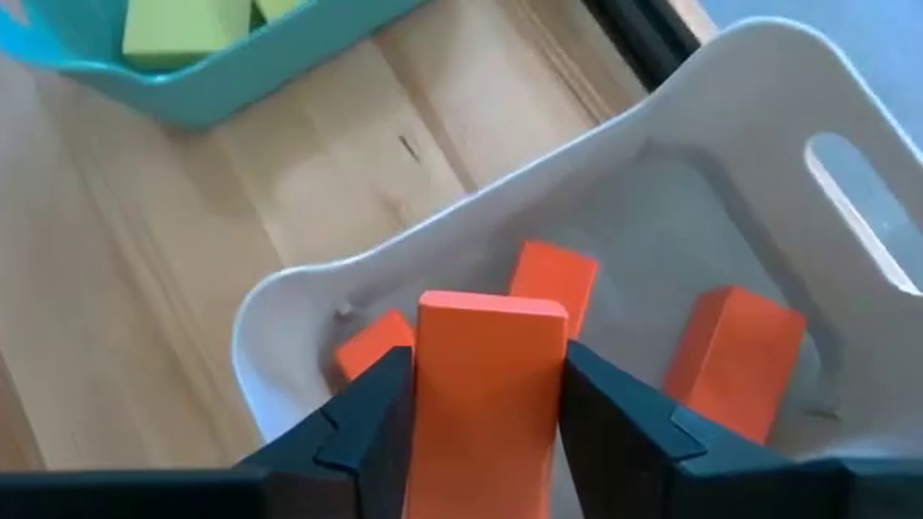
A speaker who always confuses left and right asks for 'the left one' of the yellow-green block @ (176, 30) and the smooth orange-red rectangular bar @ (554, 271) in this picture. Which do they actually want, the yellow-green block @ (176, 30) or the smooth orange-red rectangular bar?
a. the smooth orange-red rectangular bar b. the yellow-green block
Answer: a
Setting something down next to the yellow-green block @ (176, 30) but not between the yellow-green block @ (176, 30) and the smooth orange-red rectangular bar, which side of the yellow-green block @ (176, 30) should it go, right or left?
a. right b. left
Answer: b
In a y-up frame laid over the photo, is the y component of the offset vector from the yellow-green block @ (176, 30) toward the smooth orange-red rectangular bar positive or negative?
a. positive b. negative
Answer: b
